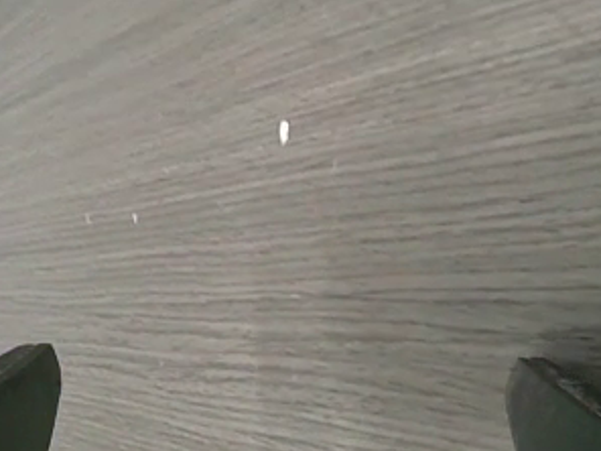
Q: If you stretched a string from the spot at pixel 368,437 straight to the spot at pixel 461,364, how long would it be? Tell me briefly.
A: It comes to 3.4 centimeters.
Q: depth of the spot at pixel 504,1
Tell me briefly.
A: That's 15.6 centimeters.
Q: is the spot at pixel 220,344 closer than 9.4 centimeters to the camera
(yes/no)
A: No.
